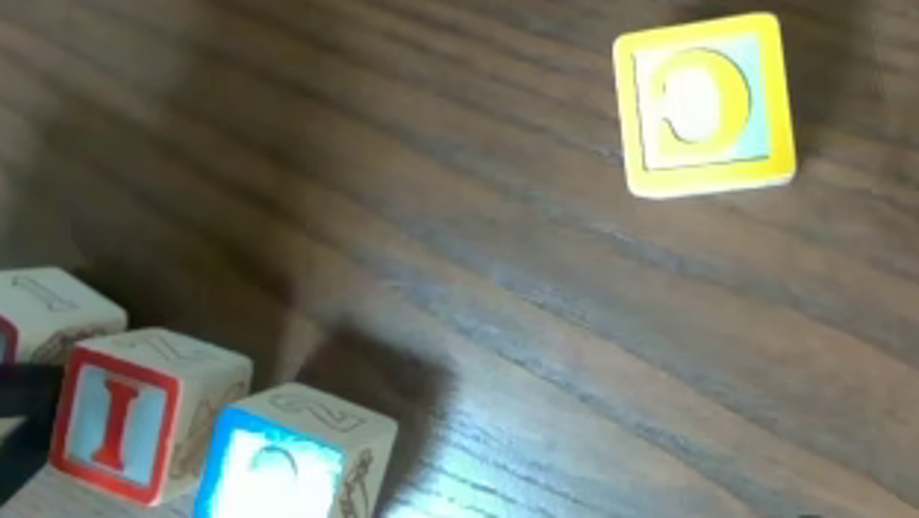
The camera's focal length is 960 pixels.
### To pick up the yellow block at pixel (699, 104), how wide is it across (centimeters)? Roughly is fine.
3 cm

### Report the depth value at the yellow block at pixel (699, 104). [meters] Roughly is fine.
0.17 m

